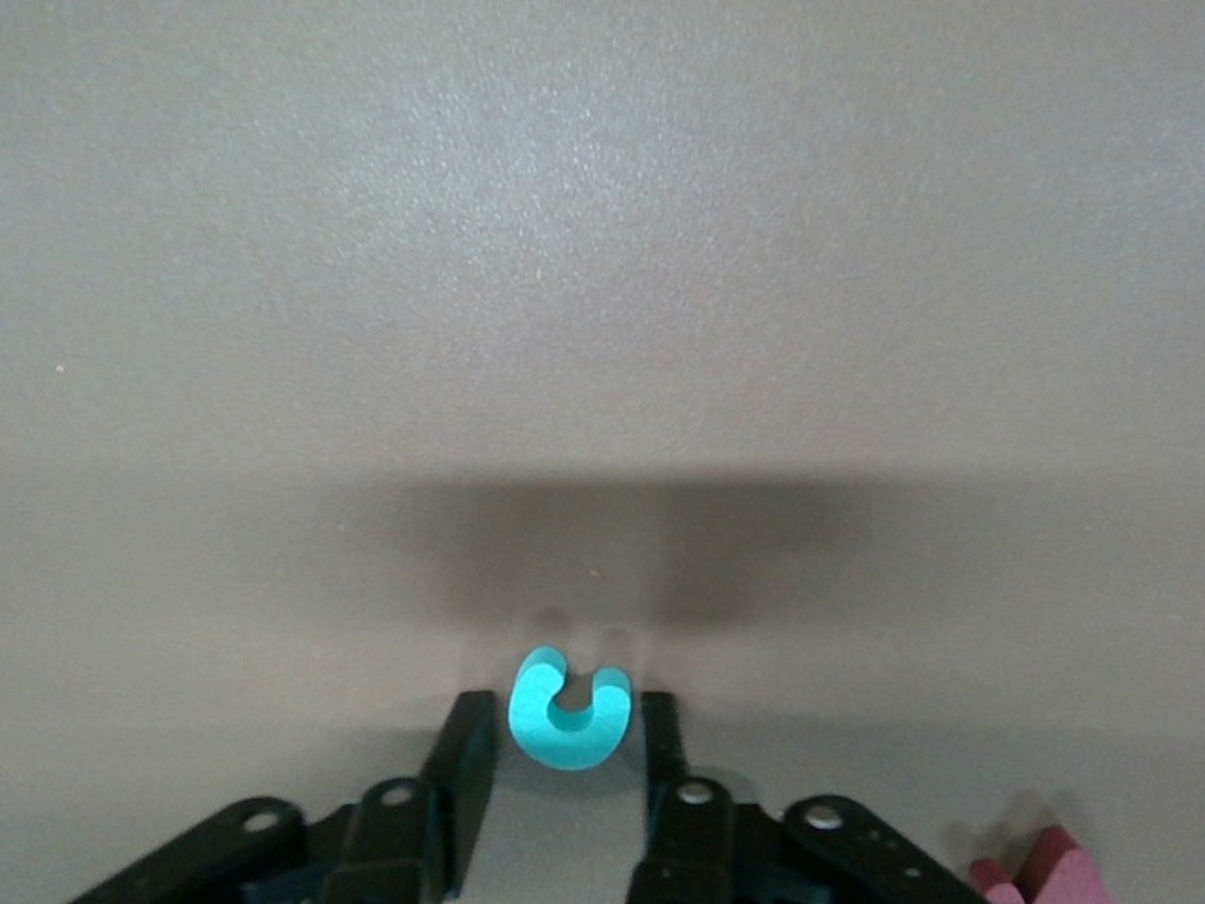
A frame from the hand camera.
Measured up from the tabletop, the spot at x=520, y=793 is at 0.0 centimetres.
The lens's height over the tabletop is 14.6 centimetres.
